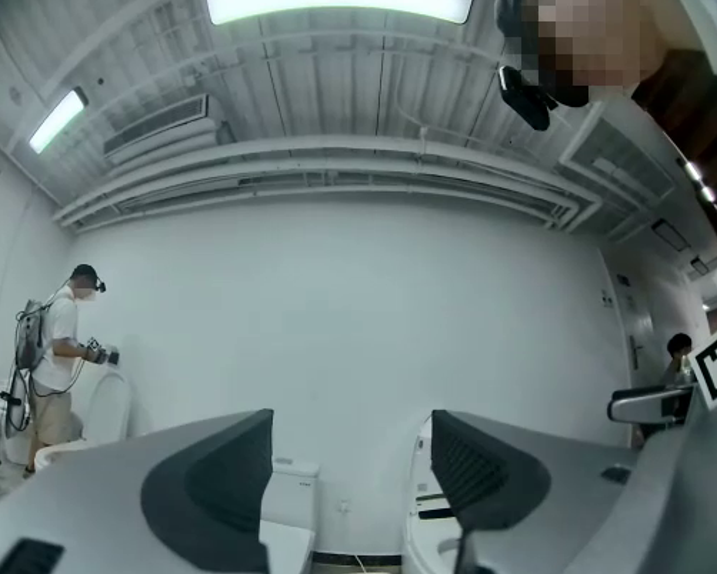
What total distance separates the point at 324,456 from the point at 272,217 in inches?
66.39

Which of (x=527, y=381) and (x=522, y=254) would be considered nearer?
(x=527, y=381)

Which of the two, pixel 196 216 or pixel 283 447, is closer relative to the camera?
pixel 283 447

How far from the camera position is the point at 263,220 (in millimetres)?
1610

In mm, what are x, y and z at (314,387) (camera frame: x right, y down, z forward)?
(-242, 556, 1098)

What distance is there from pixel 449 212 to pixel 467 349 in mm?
1119

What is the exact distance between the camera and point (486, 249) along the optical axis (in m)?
1.548

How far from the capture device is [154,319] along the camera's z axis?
4.046ft

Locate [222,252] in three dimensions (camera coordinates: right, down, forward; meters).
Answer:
(-1.031, -0.284, 1.479)

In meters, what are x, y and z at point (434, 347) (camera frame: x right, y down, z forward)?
(0.457, 0.356, 1.211)

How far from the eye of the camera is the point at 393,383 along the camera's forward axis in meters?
1.119

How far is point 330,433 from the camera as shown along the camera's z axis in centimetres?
99.2

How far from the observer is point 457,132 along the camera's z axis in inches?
56.15

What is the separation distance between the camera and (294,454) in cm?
93.0

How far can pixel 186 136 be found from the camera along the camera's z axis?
1185 millimetres

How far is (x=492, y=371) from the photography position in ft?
3.770

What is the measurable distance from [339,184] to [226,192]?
0.995 metres

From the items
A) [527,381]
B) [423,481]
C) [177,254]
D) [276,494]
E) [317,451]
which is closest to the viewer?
[276,494]

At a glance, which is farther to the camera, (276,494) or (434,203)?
(434,203)

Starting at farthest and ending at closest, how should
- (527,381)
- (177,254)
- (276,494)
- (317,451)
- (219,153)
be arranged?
(177,254)
(219,153)
(527,381)
(317,451)
(276,494)

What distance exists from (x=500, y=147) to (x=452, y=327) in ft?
4.986

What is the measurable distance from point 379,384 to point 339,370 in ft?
0.782

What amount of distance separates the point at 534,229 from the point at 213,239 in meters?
2.811
